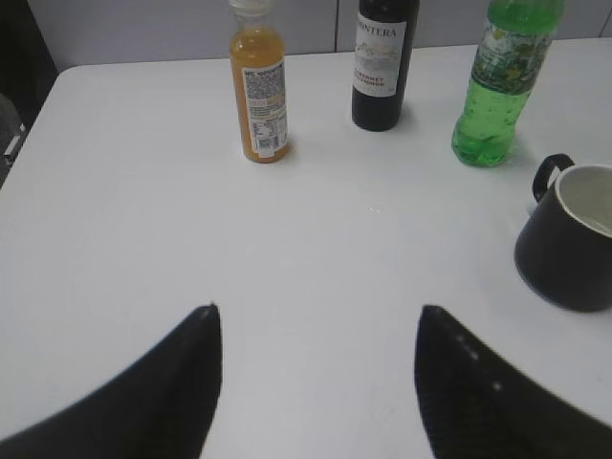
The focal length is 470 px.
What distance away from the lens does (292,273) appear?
407mm

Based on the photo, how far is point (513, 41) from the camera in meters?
0.406

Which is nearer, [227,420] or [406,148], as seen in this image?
[227,420]

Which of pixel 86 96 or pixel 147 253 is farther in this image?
pixel 86 96

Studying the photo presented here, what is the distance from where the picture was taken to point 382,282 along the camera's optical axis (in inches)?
15.75

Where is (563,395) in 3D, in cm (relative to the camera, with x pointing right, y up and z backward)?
(17.9, -12.6, -33.3)

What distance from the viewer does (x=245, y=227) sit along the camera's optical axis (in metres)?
0.444

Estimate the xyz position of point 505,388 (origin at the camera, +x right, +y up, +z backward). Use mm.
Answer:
(33, -29, -80)

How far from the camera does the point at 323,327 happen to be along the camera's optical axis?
371mm

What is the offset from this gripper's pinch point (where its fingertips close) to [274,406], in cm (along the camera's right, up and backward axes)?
(-2.6, -10.1, -21.1)

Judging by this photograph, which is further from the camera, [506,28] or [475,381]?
[506,28]

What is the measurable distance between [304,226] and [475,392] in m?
0.364

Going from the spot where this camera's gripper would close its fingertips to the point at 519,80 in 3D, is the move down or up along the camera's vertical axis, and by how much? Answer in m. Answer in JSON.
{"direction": "up", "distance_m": 0.154}

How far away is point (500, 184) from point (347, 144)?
0.166m

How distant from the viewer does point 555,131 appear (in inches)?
21.67

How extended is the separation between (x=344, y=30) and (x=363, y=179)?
0.276 m

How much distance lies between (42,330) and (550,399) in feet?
1.289

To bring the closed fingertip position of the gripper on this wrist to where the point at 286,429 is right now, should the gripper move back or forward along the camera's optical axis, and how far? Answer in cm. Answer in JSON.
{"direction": "forward", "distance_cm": 20.0}

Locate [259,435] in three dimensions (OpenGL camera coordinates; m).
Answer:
(-0.033, -0.147, -0.318)

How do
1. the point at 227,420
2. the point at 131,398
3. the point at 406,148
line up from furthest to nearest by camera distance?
the point at 406,148 → the point at 227,420 → the point at 131,398

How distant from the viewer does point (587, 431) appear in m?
0.067

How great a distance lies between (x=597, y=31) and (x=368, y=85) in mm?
441

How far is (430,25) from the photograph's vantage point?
0.659 meters

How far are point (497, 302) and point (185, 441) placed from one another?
0.345 m

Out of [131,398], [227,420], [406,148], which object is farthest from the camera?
[406,148]

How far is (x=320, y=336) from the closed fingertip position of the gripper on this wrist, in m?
0.254

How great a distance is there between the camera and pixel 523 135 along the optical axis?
540 mm
